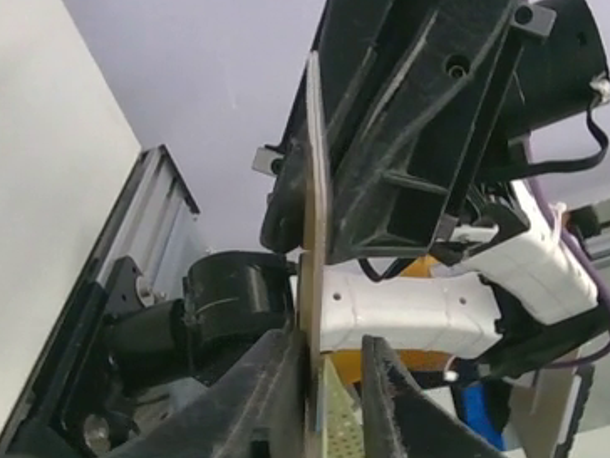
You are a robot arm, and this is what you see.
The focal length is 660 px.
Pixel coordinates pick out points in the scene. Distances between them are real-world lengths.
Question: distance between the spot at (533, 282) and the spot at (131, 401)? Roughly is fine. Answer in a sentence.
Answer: Going straight from the spot at (533, 282) to the spot at (131, 401) covers 316 millimetres.

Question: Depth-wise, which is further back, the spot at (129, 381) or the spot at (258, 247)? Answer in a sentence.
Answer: Of the pair the spot at (129, 381) and the spot at (258, 247), the one farther out is the spot at (258, 247).

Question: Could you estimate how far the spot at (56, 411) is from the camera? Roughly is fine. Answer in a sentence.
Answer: The spot at (56, 411) has a depth from the camera of 427 millimetres.

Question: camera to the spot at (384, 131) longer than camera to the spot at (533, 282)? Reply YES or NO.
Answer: NO

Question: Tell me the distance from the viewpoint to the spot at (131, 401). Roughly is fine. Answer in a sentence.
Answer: The distance between the camera and the spot at (131, 401) comes out to 509 millimetres.

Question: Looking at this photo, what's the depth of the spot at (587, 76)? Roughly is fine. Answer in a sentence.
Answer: From where the picture was taken, the spot at (587, 76) is about 285 millimetres away.

